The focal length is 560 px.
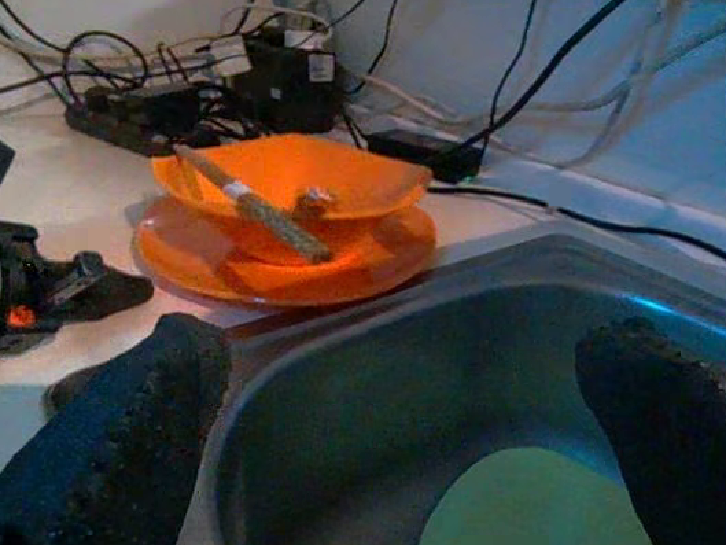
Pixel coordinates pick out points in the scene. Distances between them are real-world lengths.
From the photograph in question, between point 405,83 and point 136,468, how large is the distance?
669mm

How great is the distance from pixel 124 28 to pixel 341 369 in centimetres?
66.9

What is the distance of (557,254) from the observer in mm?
440

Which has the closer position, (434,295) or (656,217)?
(434,295)

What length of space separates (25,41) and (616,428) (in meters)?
0.843

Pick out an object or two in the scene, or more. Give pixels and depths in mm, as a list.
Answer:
- power strip (140, 113): 598 mm

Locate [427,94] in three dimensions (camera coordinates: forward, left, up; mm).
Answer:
(652, -77, 211)

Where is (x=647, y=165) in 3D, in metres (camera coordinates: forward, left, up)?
(0.462, -0.242, 0.091)

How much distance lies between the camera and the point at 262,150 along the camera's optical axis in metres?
0.468

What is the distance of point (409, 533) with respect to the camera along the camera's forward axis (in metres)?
0.380

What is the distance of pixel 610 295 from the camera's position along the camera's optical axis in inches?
15.46

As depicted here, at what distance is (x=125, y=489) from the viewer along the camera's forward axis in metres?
0.064

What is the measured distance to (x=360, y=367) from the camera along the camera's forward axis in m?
0.341

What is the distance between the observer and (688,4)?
39.7cm

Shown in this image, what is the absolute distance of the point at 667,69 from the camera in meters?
0.422

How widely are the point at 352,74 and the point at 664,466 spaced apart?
2.437 ft

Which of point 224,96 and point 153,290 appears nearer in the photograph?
point 153,290

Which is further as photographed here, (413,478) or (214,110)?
(214,110)
